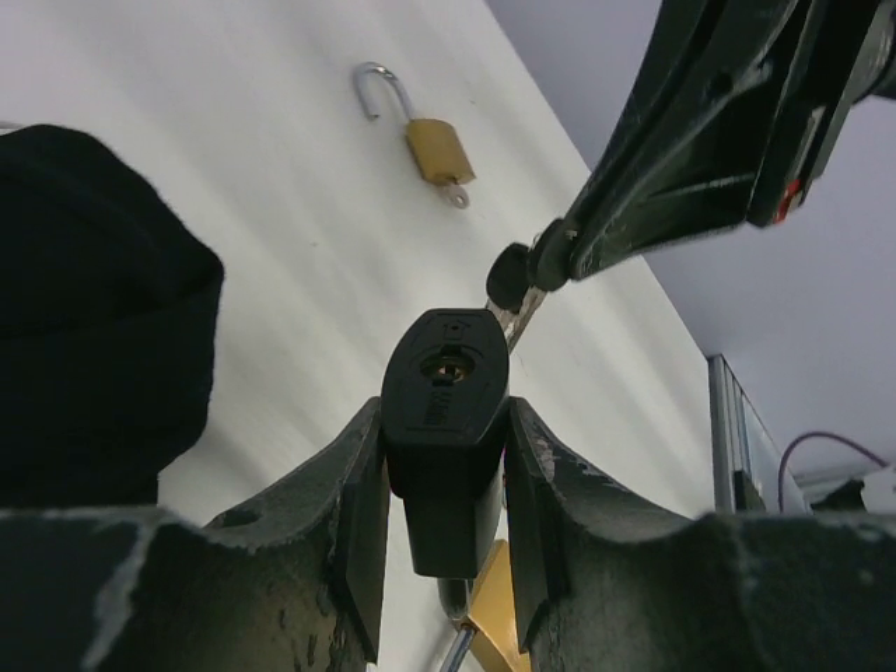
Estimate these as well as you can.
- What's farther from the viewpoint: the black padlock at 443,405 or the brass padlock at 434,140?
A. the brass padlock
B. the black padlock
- A
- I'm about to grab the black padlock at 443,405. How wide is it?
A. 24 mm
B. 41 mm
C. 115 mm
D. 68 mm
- A
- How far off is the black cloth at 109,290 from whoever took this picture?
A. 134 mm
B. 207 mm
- A
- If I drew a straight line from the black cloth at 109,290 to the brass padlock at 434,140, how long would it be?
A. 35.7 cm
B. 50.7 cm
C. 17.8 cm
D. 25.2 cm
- D
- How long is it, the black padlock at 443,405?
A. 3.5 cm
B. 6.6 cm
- B
